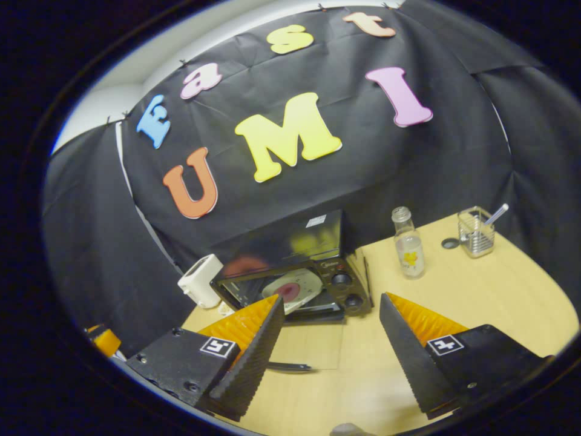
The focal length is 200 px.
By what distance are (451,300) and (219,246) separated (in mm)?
894

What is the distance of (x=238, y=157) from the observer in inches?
27.72

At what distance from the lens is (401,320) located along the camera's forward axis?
0.277 ft

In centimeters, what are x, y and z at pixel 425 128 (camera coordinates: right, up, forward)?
(44.1, 36.1, 47.9)

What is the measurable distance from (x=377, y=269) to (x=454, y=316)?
0.907 feet

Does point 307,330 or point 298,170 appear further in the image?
point 298,170

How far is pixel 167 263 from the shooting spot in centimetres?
75.7

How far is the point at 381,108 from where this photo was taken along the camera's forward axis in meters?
0.505

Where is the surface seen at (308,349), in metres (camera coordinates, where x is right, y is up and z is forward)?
(0.022, -0.315, 0.321)

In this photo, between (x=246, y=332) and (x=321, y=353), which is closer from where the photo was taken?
(x=246, y=332)

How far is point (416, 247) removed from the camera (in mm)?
344

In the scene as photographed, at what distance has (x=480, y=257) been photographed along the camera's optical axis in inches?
11.29

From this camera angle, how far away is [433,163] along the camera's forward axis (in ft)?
1.680

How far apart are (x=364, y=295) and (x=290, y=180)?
0.506 m

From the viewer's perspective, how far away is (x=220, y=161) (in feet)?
2.362

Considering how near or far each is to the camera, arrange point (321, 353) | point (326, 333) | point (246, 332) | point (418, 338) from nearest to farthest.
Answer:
point (418, 338)
point (246, 332)
point (321, 353)
point (326, 333)

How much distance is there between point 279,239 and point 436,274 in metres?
0.405

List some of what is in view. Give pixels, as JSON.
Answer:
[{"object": "wire holder", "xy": [475, 232]}, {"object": "plate", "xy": [296, 286]}]
